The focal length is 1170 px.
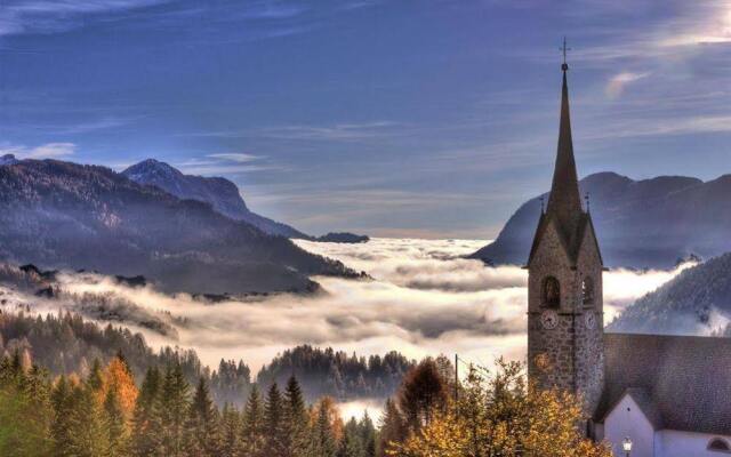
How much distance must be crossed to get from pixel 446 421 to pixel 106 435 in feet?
109

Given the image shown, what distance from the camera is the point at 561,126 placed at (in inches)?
2852

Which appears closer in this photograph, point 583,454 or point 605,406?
point 583,454

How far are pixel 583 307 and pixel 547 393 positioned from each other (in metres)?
19.0

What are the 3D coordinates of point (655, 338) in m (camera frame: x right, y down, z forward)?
(17.38, 6.62, 70.19)

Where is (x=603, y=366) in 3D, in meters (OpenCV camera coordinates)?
(14.37, 8.31, 70.56)

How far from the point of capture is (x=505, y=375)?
4719cm

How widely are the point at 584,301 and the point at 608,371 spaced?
474 cm

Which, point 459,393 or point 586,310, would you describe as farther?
point 586,310

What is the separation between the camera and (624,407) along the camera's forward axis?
67.4 meters

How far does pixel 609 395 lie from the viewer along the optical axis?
69.6m

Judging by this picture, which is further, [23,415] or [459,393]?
[23,415]

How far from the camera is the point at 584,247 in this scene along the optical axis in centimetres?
6969

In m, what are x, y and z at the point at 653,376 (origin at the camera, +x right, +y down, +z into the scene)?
(16.94, 8.69, 68.69)

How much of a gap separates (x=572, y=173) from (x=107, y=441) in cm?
3385

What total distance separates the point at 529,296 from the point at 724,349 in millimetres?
11614

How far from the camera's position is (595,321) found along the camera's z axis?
7025 cm

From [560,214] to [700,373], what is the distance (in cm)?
1226

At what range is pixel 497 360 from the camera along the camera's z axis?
49031 mm

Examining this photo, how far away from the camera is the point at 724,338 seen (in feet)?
222

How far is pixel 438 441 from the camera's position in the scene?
153ft
